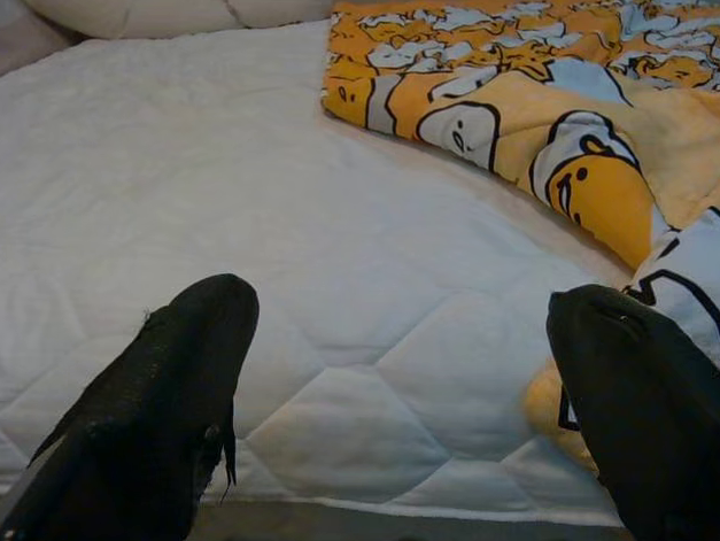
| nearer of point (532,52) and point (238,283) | Point (238,283) |
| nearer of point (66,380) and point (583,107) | Point (66,380) |
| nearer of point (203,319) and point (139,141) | Point (203,319) |
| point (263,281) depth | 0.399 m |
